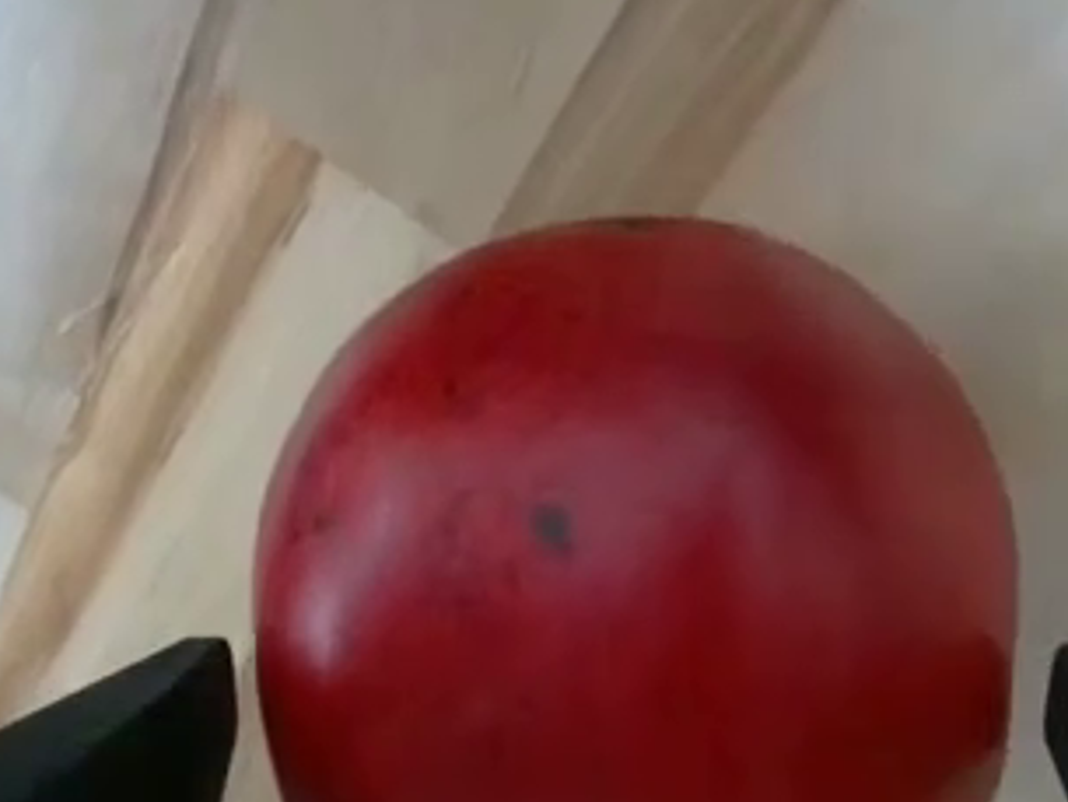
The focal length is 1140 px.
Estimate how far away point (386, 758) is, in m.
0.09
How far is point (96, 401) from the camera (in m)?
0.17
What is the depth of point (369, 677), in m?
0.09
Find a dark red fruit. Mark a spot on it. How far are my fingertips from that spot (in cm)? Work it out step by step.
Where the fingertips would meet: at (650, 688), depth ≈ 11.0 cm
Dark red fruit: at (632, 551), depth ≈ 8.6 cm
Forward = object depth - fingertip depth = 8.6 - 11.0 = -2.4 cm
Right of the fingertips ≈ -0.4 cm
Down from the fingertips ≈ -1.4 cm
Distance = √(forward² + right² + down²) = √((-2.4)² + (-0.4)² + (-1.4)²) = 2.8 cm
